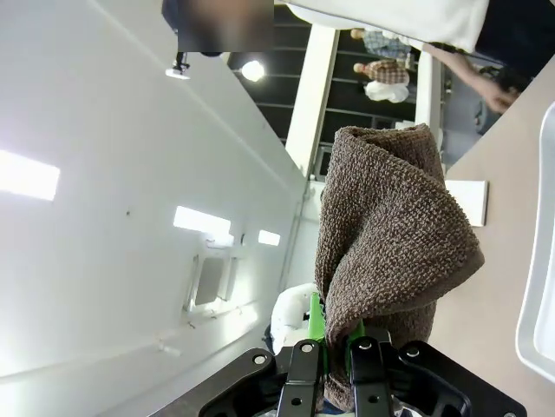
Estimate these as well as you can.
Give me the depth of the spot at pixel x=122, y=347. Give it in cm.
208.3 centimeters
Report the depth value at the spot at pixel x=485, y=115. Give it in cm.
168.9 centimeters
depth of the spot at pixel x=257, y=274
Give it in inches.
180.5 inches
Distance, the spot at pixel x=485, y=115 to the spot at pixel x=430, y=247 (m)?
2.199 meters
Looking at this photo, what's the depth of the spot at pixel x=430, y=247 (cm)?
9.8 centimeters
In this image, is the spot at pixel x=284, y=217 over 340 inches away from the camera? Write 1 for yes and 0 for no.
0
